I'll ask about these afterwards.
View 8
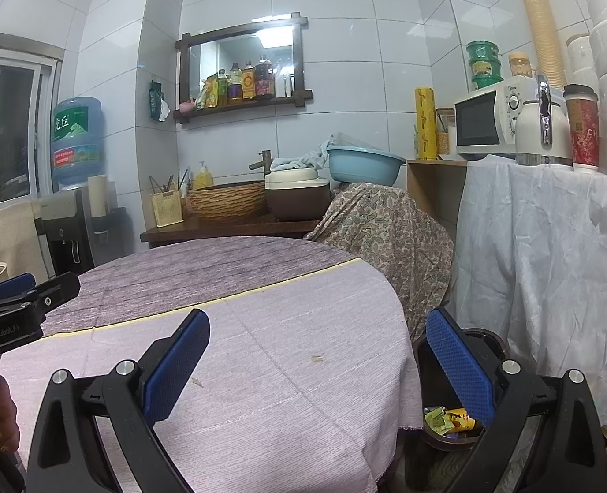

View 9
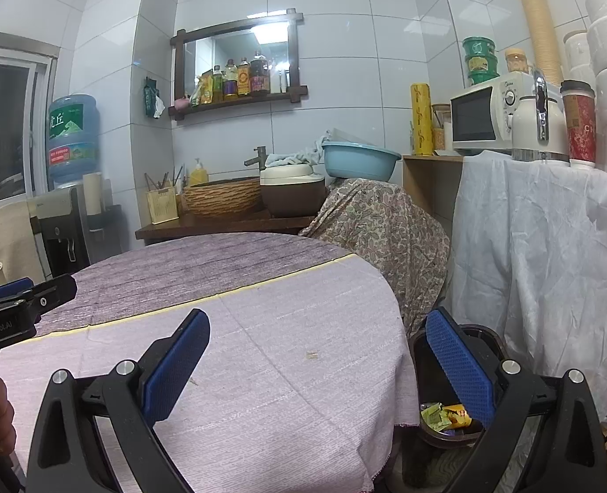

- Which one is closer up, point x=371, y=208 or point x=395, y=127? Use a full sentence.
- The nearer to the camera, of point x=371, y=208 and point x=395, y=127, is point x=371, y=208.
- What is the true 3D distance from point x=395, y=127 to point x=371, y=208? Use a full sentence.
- The direct distance between point x=395, y=127 and point x=371, y=208 works out to 25 in.
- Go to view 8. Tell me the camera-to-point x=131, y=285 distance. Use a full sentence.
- The distance between the lens and point x=131, y=285 is 20 in.
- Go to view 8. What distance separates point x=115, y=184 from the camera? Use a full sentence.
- Along the camera's viewing axis, point x=115, y=184 is 41 in out.
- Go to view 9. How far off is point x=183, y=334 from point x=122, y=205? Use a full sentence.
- The vector from point x=122, y=205 to point x=183, y=334 has a length of 50 in.
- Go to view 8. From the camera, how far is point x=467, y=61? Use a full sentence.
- The depth of point x=467, y=61 is 32 in.
